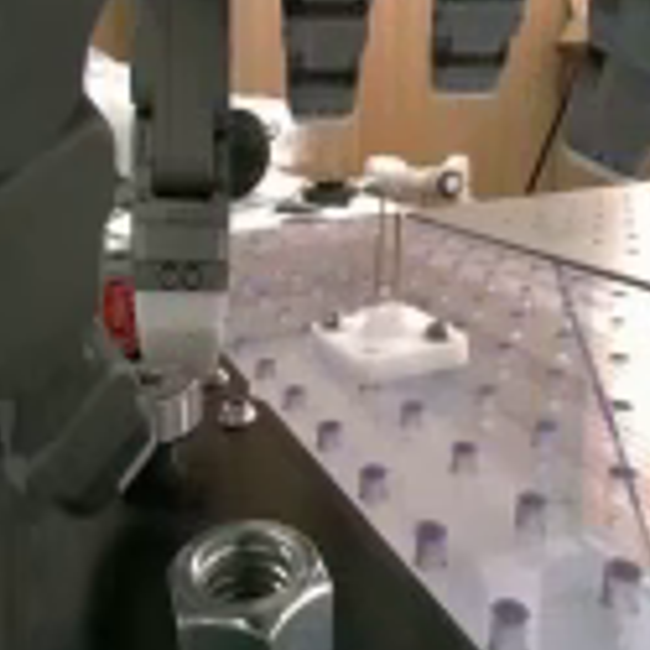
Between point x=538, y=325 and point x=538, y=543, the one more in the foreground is point x=538, y=543.
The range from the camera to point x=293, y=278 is 326 millimeters.
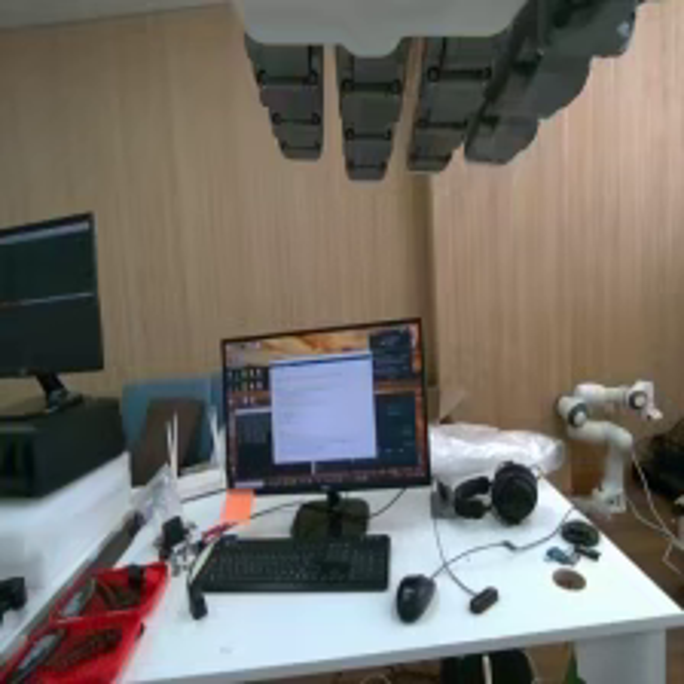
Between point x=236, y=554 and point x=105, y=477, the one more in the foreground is point x=236, y=554.
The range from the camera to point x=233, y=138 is 2583 millimeters.
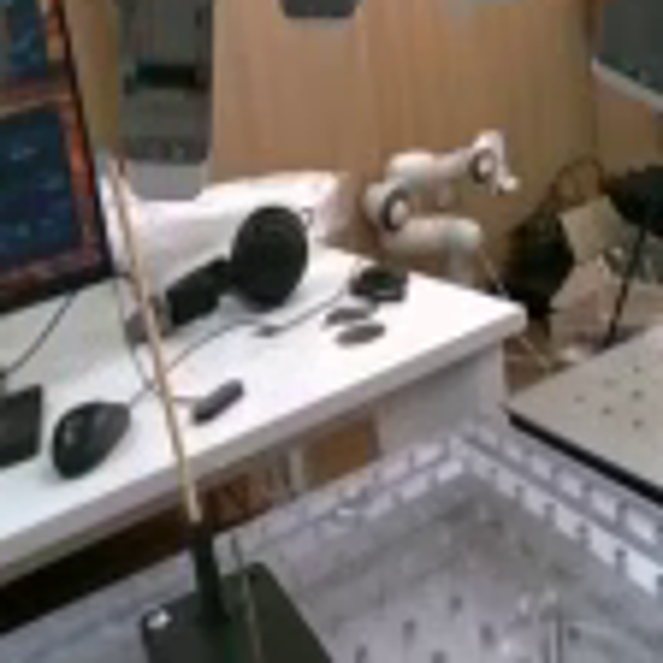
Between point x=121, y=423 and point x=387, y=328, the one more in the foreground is point x=121, y=423.
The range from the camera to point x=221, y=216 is 1158 millimeters.
